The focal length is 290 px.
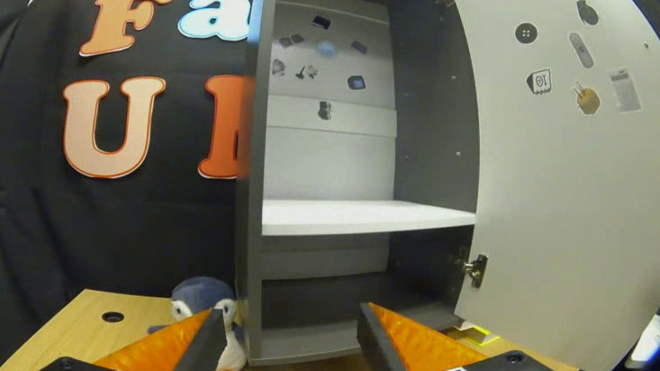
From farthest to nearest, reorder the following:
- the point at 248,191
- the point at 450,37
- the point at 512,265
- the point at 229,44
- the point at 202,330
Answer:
the point at 229,44, the point at 450,37, the point at 512,265, the point at 248,191, the point at 202,330

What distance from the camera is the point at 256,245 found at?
0.29 metres

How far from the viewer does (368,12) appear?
660 millimetres

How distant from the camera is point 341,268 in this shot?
62.9 cm

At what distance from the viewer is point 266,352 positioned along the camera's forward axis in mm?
326

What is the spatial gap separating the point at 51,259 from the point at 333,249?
2.675ft

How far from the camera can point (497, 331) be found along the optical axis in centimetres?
33.5

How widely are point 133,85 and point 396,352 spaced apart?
814 mm

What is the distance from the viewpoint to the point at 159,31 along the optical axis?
617 millimetres

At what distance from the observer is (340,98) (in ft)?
2.08

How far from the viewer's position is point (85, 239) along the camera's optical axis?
562 millimetres

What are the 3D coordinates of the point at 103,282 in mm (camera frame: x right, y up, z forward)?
(-614, -314, 585)

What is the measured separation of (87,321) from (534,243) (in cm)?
85.8

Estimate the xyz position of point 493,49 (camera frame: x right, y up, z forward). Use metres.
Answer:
(0.275, 0.244, 0.368)

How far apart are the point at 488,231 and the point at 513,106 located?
21.7 cm

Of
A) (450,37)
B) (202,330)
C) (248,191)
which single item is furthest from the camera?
(450,37)

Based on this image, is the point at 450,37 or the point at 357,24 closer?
the point at 450,37

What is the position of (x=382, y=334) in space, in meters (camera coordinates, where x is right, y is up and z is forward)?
(0.026, -0.077, 0.116)

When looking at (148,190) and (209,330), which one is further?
(148,190)

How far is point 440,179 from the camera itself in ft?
1.76

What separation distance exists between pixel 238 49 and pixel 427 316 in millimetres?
840

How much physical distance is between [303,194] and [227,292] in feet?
0.98

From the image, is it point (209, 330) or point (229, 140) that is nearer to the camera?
point (209, 330)
